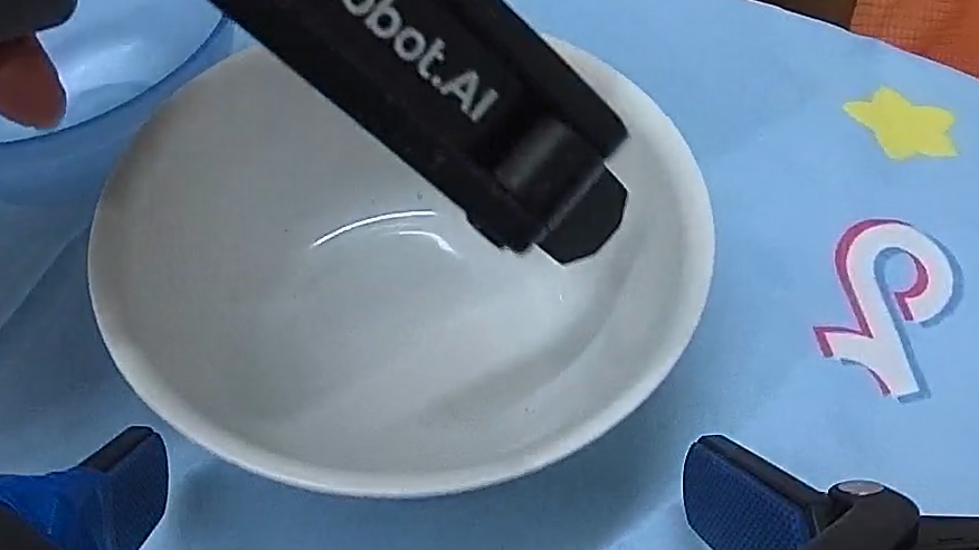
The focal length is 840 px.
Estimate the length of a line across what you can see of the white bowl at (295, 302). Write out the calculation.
True size ≈ 11.5 cm
Opposite edges: (90, 276), (712, 265)
Apparent size = sqrt((712 - 90)^2 + (276 - 265)^2) = 622 px
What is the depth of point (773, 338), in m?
0.19
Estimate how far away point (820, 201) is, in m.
0.22
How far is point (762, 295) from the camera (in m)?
0.20
